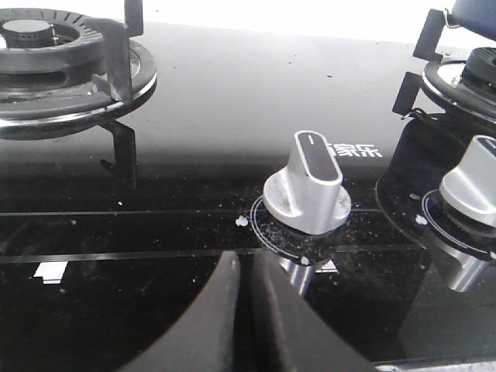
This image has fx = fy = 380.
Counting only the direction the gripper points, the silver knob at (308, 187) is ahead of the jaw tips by 5 cm.
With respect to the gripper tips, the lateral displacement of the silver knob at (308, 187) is 3 cm right.
